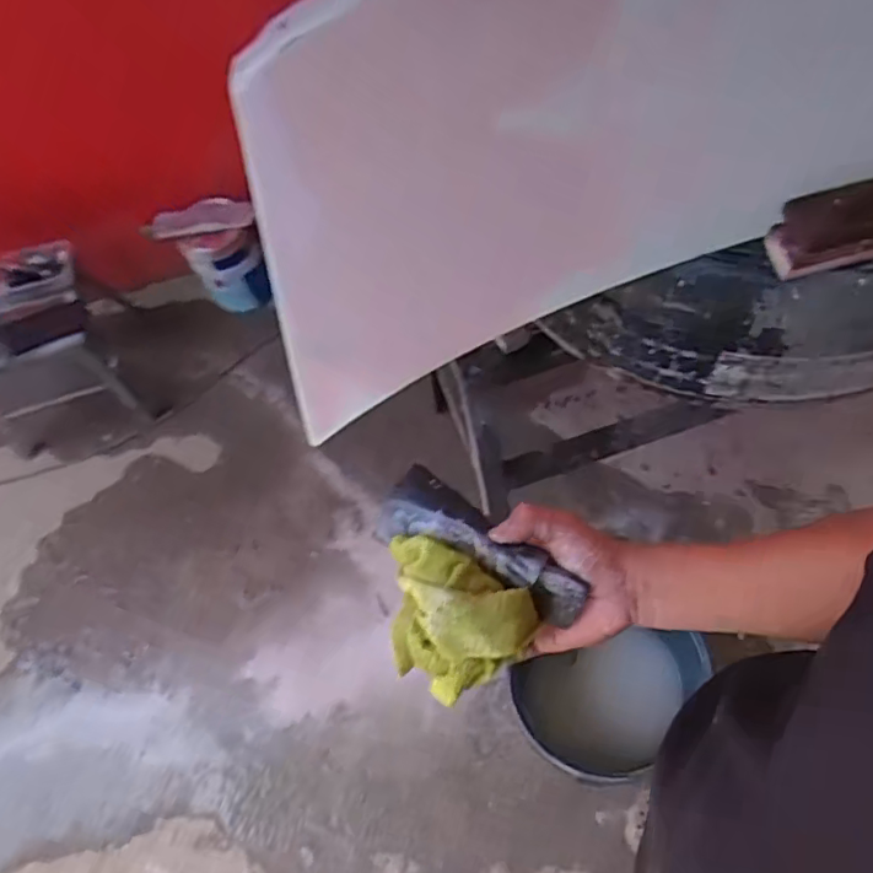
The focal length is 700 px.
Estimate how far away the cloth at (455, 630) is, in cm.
46.8
